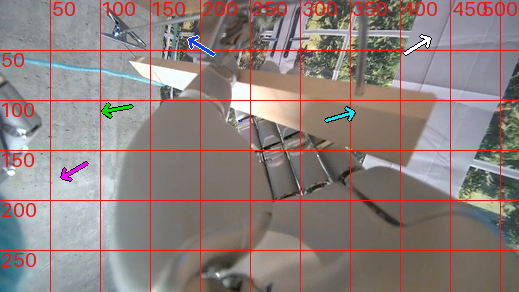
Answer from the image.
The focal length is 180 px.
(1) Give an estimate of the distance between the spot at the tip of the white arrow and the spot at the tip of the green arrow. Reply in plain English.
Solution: They're about 116.6 cm apart.
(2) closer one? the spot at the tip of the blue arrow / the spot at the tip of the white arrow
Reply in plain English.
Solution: I'd say the spot at the tip of the white arrow.
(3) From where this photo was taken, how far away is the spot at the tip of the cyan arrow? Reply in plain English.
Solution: I'd say 8.1 cm.
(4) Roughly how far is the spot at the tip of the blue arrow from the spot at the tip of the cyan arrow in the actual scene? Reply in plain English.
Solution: It's about 89.8 cm.
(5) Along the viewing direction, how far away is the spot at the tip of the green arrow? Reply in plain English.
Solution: 85.3 cm from the camera.
